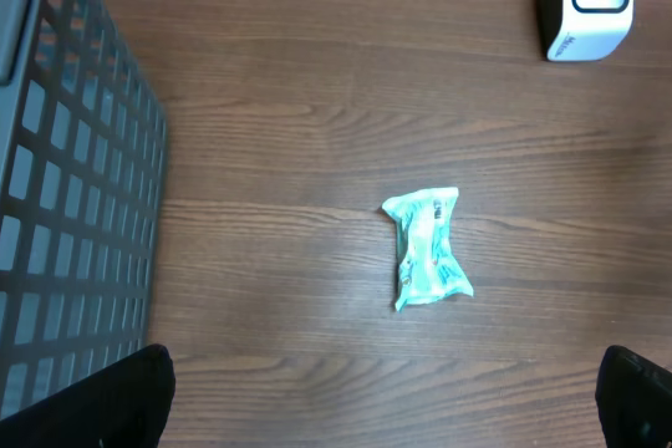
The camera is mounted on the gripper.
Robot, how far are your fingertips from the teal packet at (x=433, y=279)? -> 33.4cm.
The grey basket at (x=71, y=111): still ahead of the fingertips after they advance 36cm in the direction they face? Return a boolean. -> false
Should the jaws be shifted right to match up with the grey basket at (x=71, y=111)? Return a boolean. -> false
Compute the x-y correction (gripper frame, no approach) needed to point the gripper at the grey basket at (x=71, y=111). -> 18.8cm left, 2.7cm up.
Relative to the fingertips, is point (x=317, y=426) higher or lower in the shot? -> Lower.
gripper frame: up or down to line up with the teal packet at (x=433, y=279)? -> Down.
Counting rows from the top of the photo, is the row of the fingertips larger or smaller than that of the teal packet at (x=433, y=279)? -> Larger.
